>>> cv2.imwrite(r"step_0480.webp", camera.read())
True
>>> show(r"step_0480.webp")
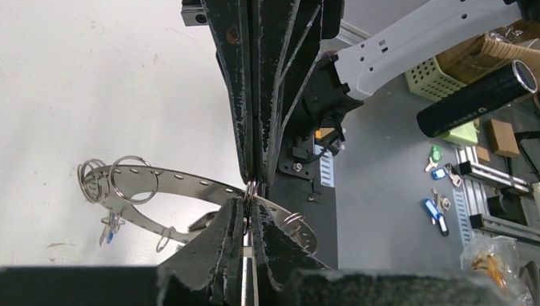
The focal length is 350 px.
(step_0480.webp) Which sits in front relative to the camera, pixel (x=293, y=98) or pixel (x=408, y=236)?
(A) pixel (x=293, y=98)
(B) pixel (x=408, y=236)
(A)

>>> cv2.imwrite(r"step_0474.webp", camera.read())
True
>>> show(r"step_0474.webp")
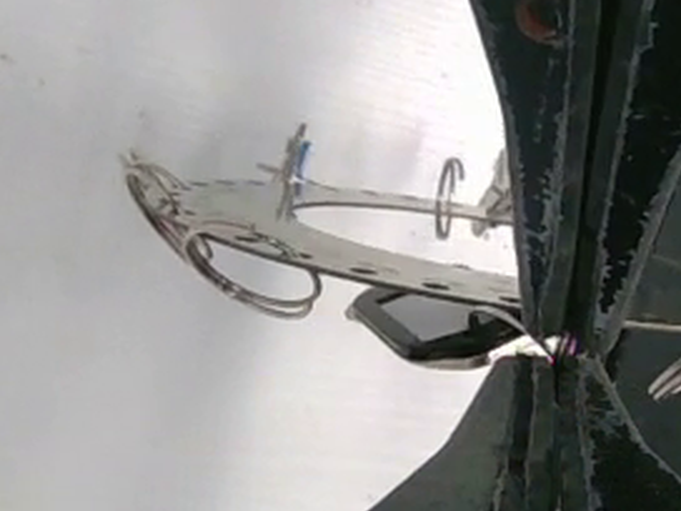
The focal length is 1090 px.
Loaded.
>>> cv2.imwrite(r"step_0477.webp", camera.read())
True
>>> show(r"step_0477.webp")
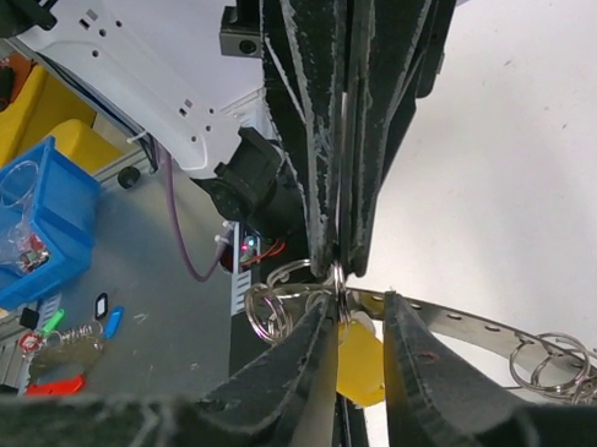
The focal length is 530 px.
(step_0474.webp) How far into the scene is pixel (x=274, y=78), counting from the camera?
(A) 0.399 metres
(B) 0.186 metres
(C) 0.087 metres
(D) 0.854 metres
(A)

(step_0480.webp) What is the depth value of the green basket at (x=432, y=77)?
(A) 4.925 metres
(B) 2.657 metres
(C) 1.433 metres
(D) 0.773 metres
(D)

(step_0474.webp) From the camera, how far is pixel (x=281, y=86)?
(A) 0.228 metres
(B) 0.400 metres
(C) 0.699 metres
(B)

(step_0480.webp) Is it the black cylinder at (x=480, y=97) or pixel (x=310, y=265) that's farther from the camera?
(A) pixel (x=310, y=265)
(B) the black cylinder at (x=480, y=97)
(B)

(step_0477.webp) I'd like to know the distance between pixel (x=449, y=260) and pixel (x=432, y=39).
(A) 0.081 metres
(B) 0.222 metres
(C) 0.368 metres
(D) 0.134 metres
(C)

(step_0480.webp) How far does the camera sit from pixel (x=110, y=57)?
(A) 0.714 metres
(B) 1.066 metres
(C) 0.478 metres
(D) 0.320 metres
(C)

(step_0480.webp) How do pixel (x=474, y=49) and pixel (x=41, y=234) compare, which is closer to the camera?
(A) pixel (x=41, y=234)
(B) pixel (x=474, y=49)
(A)

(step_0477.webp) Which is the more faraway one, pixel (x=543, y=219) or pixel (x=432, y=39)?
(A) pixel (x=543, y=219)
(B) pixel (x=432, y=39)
(A)

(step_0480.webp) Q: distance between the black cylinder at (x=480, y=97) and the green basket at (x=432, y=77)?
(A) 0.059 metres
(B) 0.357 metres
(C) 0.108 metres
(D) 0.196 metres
(C)

